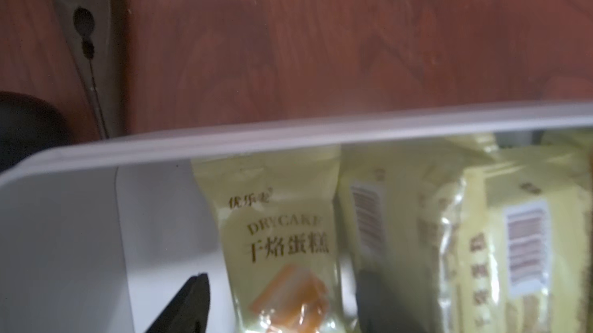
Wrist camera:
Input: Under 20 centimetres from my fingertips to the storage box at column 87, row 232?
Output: Yes.
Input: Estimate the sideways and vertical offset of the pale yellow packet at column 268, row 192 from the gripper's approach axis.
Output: Left: 0.7 centimetres, then up: 2.3 centimetres.
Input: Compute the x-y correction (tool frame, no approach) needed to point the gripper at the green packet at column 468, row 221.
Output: Right: 5.0 centimetres, then up: 3.4 centimetres.
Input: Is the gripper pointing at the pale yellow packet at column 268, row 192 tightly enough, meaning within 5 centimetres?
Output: Yes.
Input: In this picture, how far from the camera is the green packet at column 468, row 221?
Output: 7.3 centimetres.
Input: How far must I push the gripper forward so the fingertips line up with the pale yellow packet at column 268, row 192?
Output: 1.7 centimetres.
